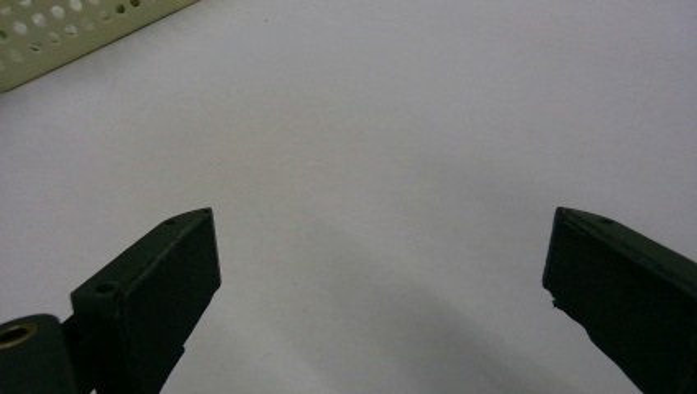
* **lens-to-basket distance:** 30.3 centimeters.
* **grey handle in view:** No.
